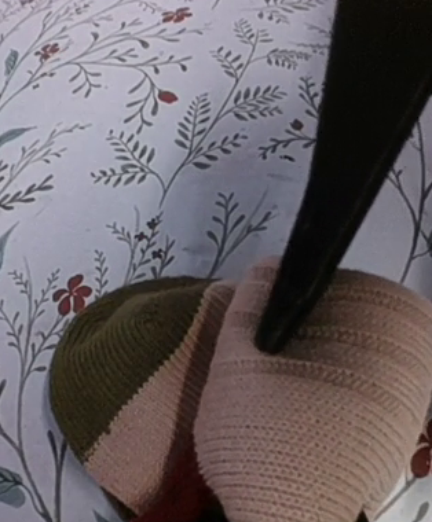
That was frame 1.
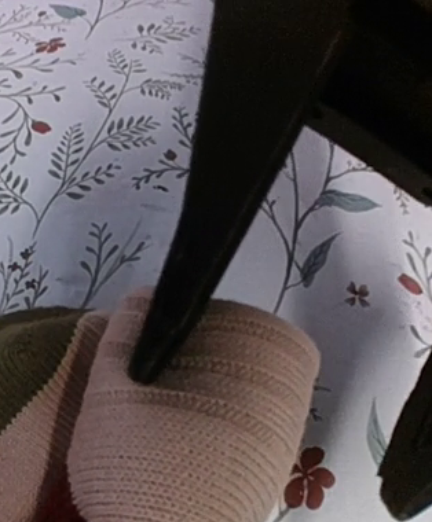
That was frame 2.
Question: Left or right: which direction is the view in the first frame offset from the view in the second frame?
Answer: left

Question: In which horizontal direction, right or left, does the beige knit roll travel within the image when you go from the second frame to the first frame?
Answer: right

